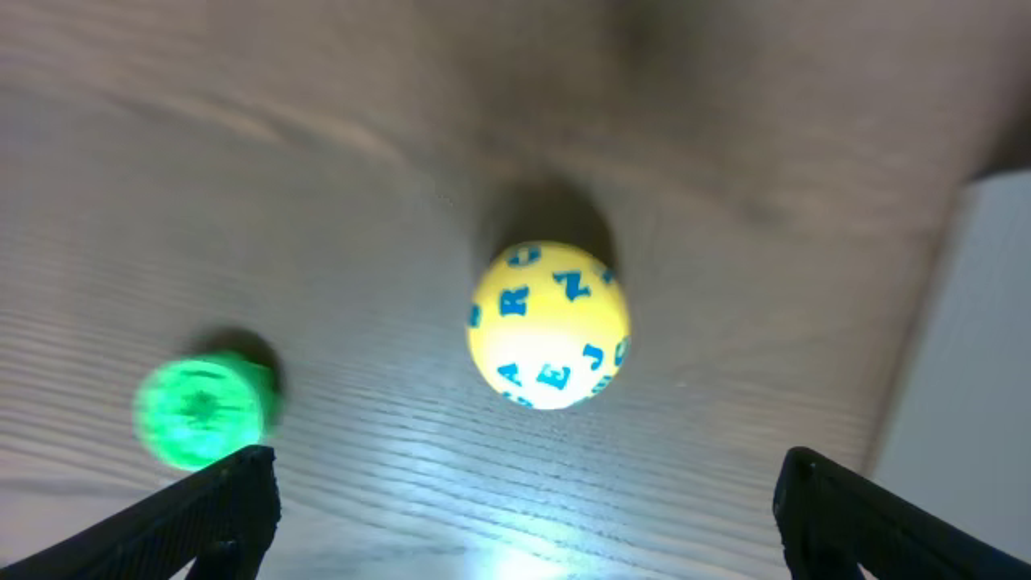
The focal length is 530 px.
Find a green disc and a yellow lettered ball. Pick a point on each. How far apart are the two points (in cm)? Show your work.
Green disc: at (205, 397), depth ≈ 22.7 cm
Yellow lettered ball: at (550, 316), depth ≈ 18.6 cm
Offset in the image plane ≈ 15.3 cm
Depth offset = 22.7 - 18.6 = 4.1 cm
Straight-line distance = √(offset in the image plane² + depth offset²) = √(15.3² + 4.1²) = 15.8 cm
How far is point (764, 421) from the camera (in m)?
0.25
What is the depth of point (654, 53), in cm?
24.0
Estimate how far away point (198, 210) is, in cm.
24.4
